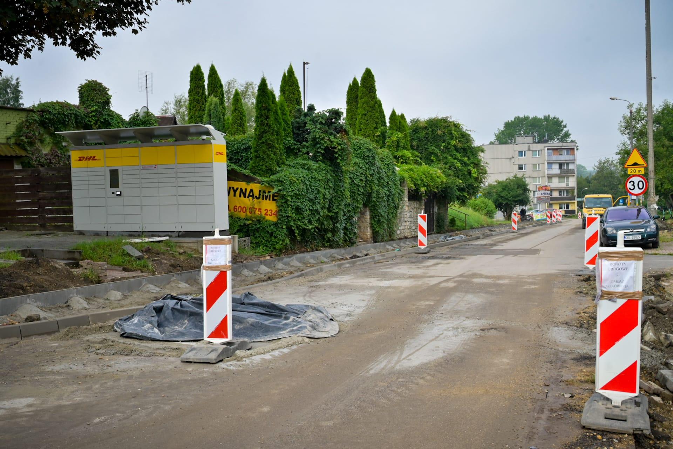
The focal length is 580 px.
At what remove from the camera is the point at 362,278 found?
14.2 metres

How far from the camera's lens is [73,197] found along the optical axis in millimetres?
16562

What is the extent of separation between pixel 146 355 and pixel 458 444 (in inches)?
163

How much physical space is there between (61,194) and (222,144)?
5.97 meters

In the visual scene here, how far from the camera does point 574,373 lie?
19.9 ft

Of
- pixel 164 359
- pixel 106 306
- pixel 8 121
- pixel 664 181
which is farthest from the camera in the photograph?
pixel 664 181

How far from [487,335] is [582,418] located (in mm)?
3255

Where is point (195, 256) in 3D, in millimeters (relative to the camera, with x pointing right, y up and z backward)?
(-3527, -804, -14547)

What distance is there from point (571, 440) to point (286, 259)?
12.8 metres

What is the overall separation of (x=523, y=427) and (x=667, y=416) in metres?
1.34

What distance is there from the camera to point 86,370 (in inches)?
246

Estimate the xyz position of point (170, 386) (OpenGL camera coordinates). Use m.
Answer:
(-1.63, -1.59, -5.69)

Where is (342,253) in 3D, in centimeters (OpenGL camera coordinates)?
(21, -102, -2025)

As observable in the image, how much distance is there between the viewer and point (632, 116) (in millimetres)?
47625

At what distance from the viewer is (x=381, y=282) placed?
1323 cm

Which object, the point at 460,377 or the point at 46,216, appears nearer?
the point at 460,377

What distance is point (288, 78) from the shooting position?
102ft

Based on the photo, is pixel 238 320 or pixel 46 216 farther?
pixel 46 216

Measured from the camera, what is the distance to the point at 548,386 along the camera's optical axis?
18.6 ft

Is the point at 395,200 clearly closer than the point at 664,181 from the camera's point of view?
Yes

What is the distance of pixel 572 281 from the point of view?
1296 centimetres

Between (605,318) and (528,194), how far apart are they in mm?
65212

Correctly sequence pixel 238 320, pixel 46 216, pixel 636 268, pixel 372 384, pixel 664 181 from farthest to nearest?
1. pixel 664 181
2. pixel 46 216
3. pixel 238 320
4. pixel 372 384
5. pixel 636 268
